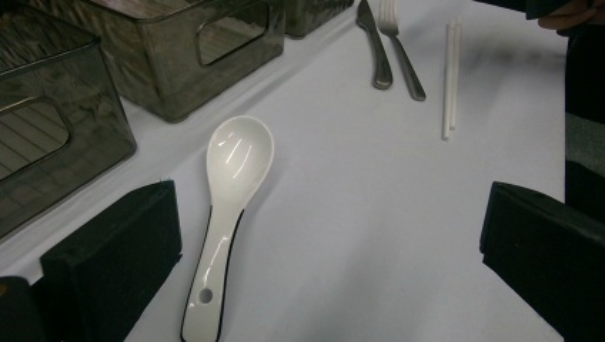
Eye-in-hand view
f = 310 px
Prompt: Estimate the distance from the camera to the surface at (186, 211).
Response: Around 18.3 cm.

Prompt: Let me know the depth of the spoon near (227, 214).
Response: I'd estimate 17.7 cm.

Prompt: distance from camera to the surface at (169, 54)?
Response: It's 20.0 cm away.

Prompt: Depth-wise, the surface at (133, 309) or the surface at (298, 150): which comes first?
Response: The closer one is the surface at (133, 309).

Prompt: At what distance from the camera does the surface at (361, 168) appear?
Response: The surface at (361, 168) sits about 21.8 cm away.

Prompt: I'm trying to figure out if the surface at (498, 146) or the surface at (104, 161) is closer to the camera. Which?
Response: It's the surface at (104, 161).

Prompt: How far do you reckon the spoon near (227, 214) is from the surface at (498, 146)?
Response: Straight line: 21.6 cm.

